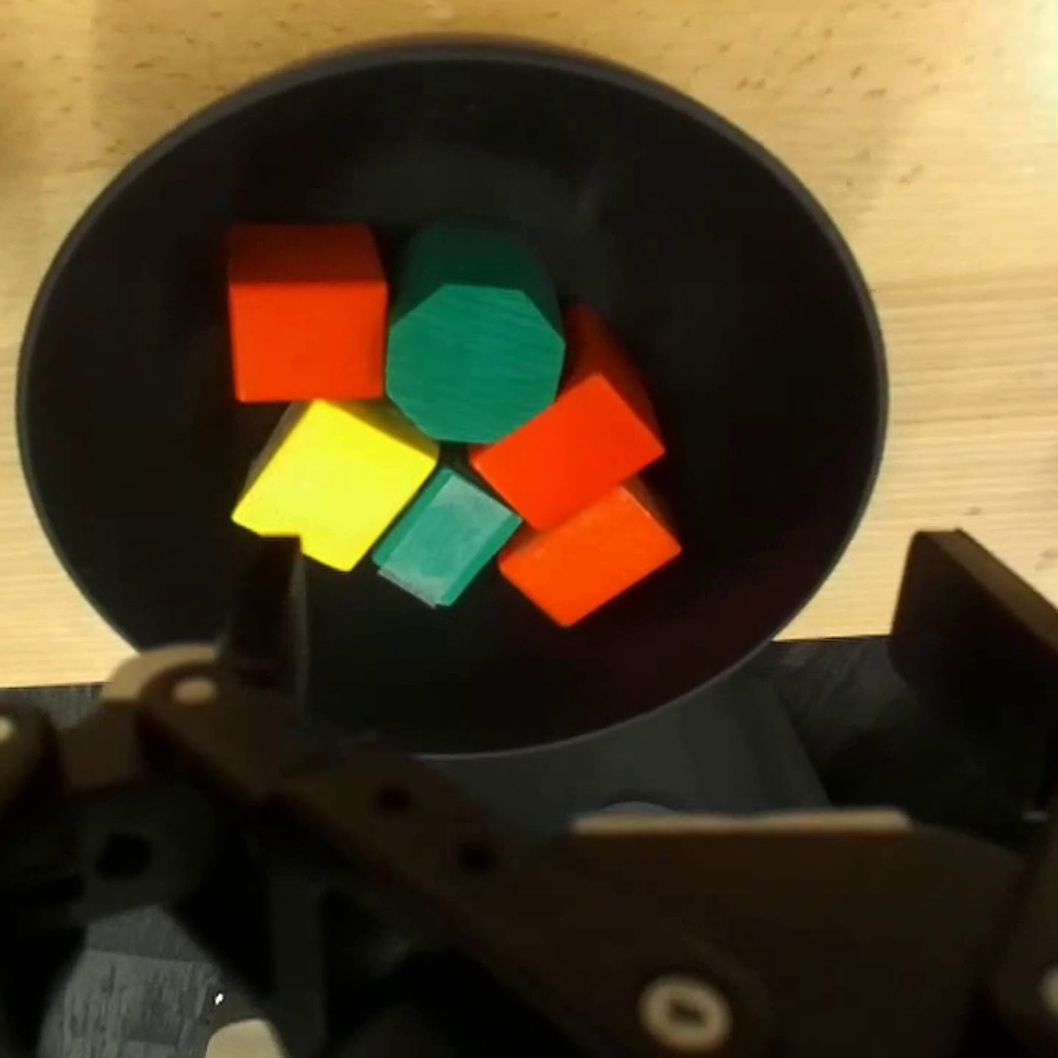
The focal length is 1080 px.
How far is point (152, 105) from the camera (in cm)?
23.3
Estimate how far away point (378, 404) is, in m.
0.246
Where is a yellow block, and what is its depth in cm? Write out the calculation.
Position in the image: (337, 478)
Edge pixels: (271, 440), (399, 515)
Size in pixels = √((399 - 271)² + (515 - 440)²) = 148 px
Physical size ≈ 3.5 cm
Distance = focal length · physical size / size in pixels = 1080 · 3.5 / 148 = 25.5 cm
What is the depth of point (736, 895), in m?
0.086
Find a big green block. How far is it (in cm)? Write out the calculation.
Position in the image: (476, 362)
Edge pixels: (468, 444), (485, 223)
Size in pixels = √((485 - 468)² + (444 - 223)²) = 222 px
Physical size ≈ 4.9 cm
Distance = focal length · physical size / size in pixels = 1080 · 4.9 / 222 = 23.8 cm
